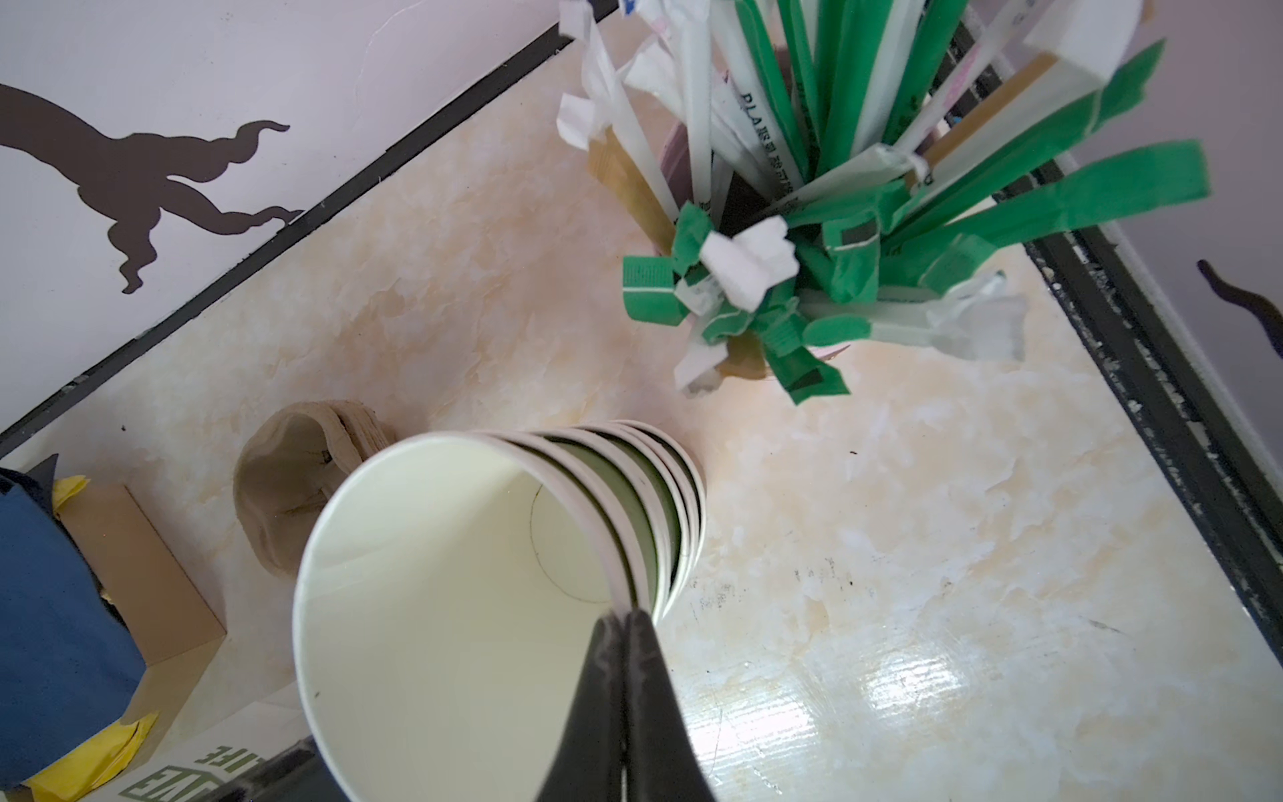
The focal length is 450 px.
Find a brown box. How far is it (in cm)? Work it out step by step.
Pixel: (176, 630)
Opposite edges: (115, 484), (181, 706)
Size in pixels = √((181 - 115)² + (706 - 484)²) = 232 px
Physical size ≈ 21.4 cm
Depth = focal length × physical size / size in pixels = 450 × 21.4 / 232 = 41.5 cm
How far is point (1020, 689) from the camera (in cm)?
26.0
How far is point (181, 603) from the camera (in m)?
0.410
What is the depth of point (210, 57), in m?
0.323
